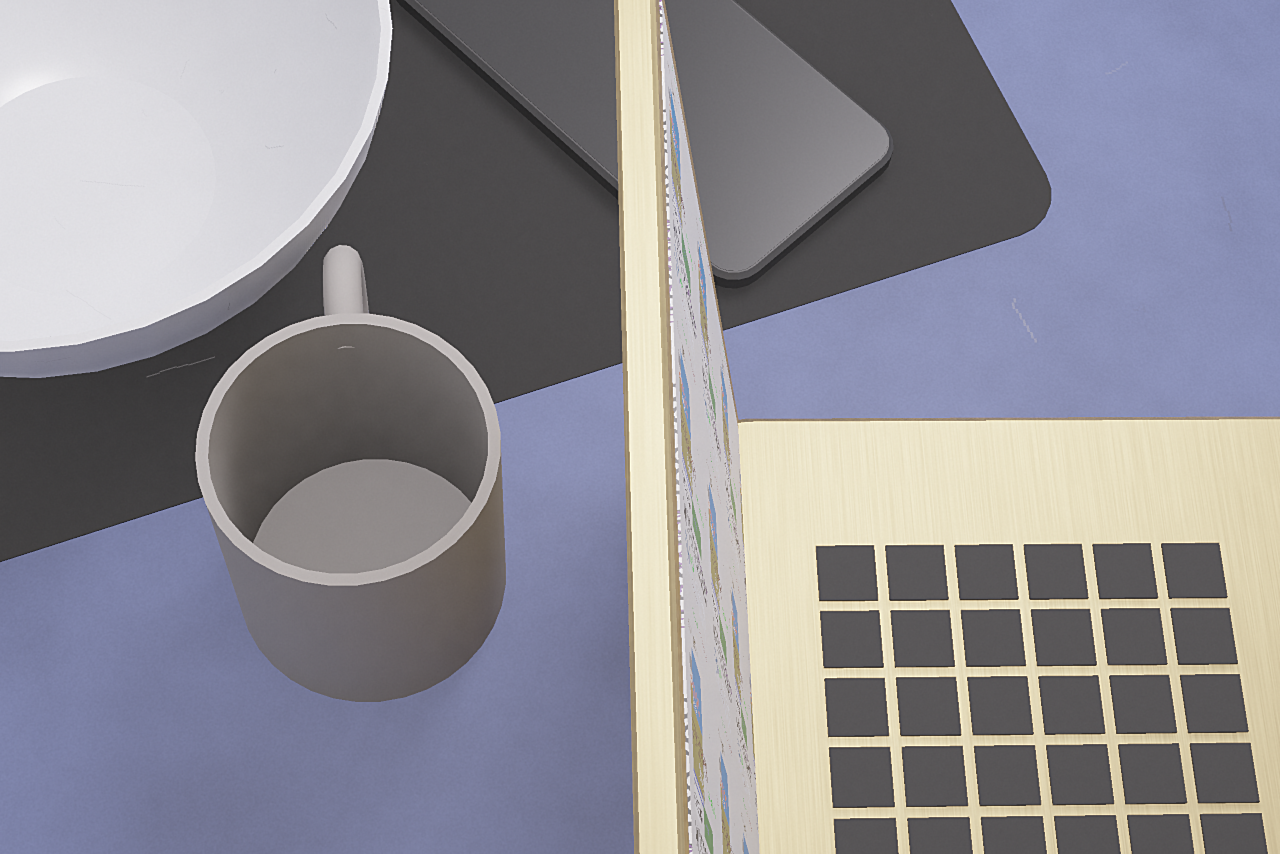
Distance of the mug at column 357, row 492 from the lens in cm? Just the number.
60.0

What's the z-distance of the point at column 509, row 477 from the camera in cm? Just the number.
60.9

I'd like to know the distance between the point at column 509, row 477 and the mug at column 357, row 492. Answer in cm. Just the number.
4.3

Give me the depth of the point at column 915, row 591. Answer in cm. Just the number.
58.4

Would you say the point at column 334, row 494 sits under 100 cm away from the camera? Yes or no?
Yes.

